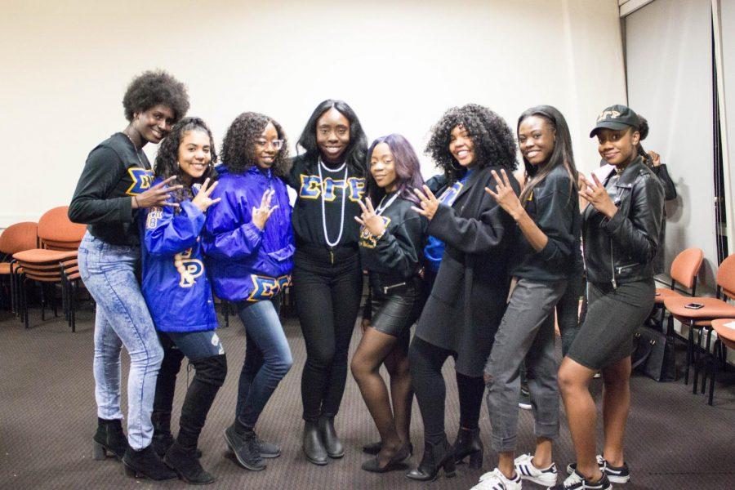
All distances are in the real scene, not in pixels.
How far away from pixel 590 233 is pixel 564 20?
4077 mm

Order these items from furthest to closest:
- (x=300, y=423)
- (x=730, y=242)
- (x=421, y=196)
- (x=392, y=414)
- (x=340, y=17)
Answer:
1. (x=340, y=17)
2. (x=730, y=242)
3. (x=300, y=423)
4. (x=392, y=414)
5. (x=421, y=196)

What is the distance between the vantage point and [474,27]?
573 centimetres

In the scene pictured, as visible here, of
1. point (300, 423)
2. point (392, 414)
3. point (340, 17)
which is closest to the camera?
point (392, 414)

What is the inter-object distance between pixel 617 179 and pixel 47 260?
4.50 m

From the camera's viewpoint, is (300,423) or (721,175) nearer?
(300,423)

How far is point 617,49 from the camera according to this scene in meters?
5.61

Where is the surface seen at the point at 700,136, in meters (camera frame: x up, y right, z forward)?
(0.79, 2.42, 4.38)

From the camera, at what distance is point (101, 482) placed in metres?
2.52

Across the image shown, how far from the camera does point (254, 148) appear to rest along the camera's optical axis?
249 centimetres

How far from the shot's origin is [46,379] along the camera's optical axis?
3836 mm

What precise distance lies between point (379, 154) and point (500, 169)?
486 mm

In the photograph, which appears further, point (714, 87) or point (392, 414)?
point (714, 87)

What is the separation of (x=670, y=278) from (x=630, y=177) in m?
2.93

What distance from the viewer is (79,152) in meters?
5.92

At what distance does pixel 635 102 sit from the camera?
547 cm

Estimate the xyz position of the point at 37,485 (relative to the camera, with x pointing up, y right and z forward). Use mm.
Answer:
(-997, -1369, 2494)

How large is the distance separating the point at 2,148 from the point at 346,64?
349cm

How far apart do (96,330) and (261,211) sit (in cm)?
91

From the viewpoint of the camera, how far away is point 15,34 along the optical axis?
19.1 ft

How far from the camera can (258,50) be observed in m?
5.80

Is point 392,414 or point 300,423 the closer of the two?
point 392,414

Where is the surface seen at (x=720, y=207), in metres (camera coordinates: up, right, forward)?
(0.26, 2.45, 4.17)
